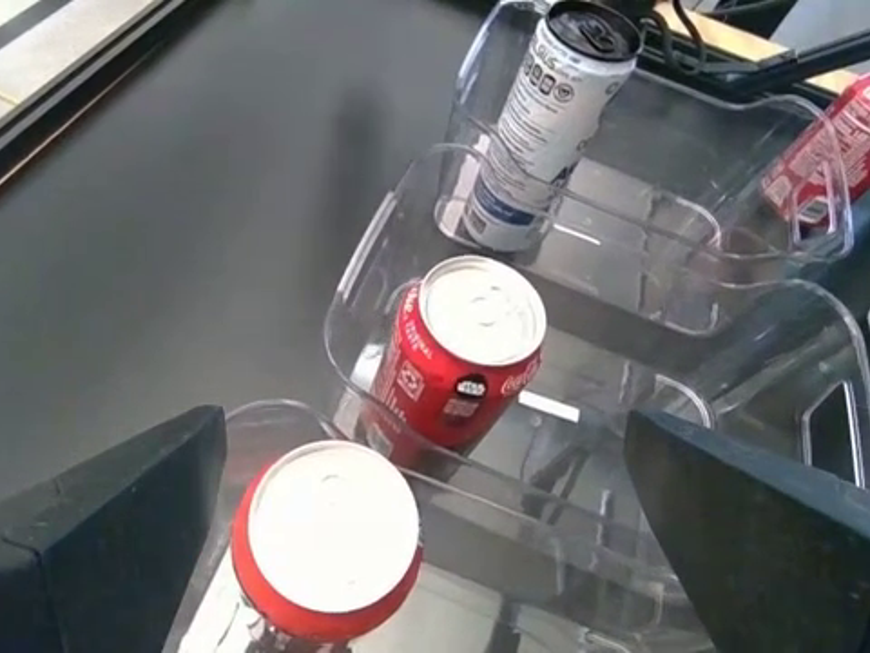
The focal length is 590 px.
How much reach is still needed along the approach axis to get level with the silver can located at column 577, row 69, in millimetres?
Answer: I'd say 241 mm.
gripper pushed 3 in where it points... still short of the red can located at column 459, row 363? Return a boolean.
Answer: True
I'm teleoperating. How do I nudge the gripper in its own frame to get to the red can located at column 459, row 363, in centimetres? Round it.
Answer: In the gripper's own frame, the offset from the fingertips to the red can located at column 459, row 363 is 2 cm to the right, 4 cm down and 12 cm forward.
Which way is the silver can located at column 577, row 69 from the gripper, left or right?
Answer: right
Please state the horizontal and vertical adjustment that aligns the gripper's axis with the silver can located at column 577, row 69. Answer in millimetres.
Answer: You'd move 92 mm to the right and 80 mm up.
